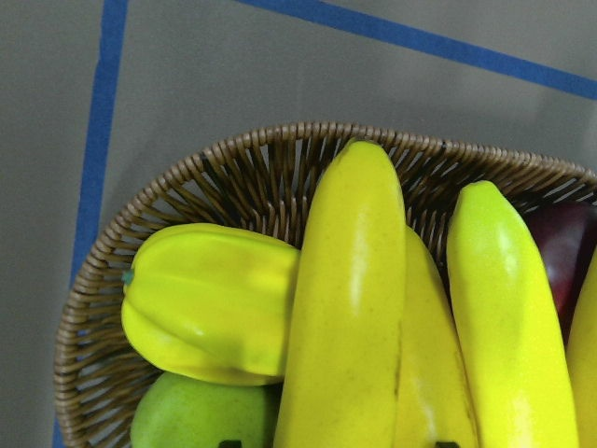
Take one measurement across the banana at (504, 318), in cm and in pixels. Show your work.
True span ≈ 3.4 cm
Endpoints: (457, 328), (554, 308)
Apparent span = sqrt((554 - 457)^2 + (328 - 308)^2) = 99 px
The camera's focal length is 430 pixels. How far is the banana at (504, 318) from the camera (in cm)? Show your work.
Depth = focal length * true span / apparent span = 430 * 3.4 / 99 = 14.8 cm
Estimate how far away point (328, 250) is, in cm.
14.1
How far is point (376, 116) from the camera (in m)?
0.22
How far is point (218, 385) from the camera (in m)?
0.17
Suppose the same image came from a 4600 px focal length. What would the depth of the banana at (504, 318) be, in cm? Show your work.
Depth = focal length * true span / apparent span = 4600 * 3.4 / 99 = 158.0 cm
